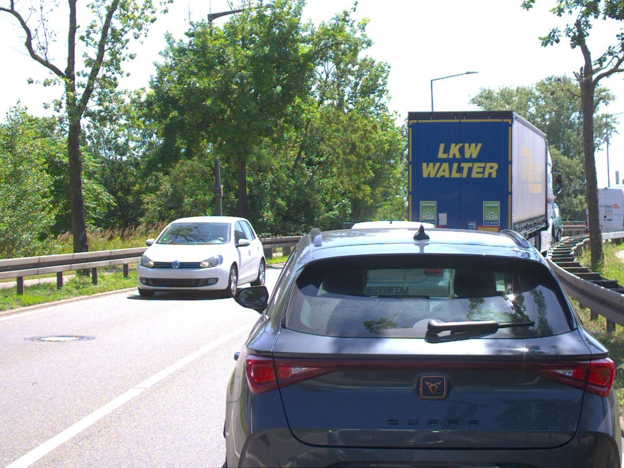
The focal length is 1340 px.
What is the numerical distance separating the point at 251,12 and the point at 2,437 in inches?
1295

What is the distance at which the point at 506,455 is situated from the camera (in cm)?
497

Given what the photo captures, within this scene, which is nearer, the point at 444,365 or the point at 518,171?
the point at 444,365

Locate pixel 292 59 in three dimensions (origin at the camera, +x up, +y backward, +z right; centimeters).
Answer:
(506, -3905, -56)

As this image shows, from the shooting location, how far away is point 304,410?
513 centimetres

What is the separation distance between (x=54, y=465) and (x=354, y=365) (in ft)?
12.6

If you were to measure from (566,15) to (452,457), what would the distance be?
11.5 meters

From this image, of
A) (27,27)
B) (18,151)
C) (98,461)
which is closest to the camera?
(98,461)

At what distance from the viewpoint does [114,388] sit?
11712 millimetres

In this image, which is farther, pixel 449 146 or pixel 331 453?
pixel 449 146

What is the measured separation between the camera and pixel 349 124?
58.0 m

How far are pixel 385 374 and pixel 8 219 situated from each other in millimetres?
32193

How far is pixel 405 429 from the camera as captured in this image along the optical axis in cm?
500

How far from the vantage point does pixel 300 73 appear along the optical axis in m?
40.4

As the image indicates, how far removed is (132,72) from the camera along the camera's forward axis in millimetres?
28487

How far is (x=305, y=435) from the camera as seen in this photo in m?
5.02

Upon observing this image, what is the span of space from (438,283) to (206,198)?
2131 inches

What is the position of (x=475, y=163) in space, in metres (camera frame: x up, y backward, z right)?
(1.71, -32.39, 3.96)

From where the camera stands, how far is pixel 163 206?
2159 inches

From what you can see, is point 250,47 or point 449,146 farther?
point 250,47

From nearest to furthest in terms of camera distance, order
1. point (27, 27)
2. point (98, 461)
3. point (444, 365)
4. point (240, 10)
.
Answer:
point (444, 365) → point (98, 461) → point (27, 27) → point (240, 10)

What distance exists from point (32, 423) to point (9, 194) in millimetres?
27085

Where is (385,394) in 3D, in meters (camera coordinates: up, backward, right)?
(-0.61, -5.06, 0.28)
